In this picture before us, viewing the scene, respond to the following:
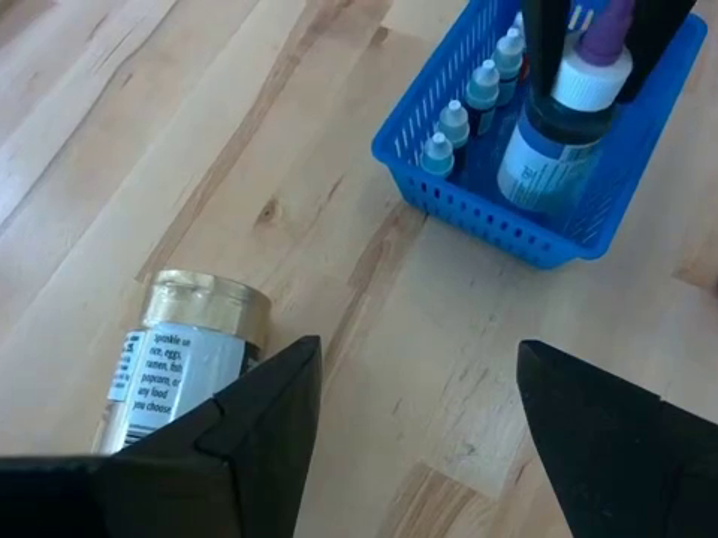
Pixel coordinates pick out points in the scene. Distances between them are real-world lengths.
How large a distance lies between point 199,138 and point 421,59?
0.150 meters

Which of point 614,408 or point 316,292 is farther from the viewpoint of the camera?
point 316,292

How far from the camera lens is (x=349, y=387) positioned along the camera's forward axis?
24.1 centimetres

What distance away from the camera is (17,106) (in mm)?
322

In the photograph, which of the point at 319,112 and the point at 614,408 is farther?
the point at 319,112

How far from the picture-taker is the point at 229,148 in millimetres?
298

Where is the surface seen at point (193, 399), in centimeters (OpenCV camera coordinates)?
(-6.4, 5.1, 19.0)

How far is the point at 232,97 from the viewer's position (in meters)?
0.313

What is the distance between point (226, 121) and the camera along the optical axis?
30.6 cm

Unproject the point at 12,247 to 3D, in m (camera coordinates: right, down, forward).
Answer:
(-0.200, -0.012, 0.284)

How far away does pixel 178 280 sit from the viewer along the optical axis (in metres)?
0.206

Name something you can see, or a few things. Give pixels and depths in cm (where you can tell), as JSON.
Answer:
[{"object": "gold-lidded jar", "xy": [186, 366], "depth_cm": 19.3}, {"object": "blue bottle", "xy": [539, 150], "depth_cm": 19.5}, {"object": "blue perforated tray", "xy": [450, 177]}]

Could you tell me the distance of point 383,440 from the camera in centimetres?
23.1

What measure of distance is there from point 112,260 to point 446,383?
0.196 meters

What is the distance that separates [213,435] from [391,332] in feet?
0.622

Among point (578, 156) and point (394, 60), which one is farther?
point (394, 60)

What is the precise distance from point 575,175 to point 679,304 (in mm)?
101

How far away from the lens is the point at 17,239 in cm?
28.6
